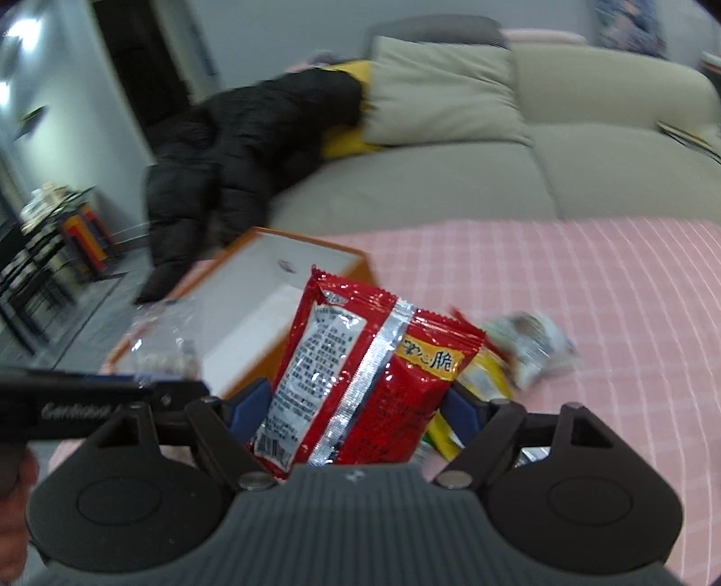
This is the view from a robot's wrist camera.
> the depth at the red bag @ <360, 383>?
The depth is 12.8 cm.
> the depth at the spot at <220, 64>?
The depth is 123.4 cm.
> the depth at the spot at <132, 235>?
The depth is 218.7 cm.
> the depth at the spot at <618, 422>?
The depth is 24.3 cm.
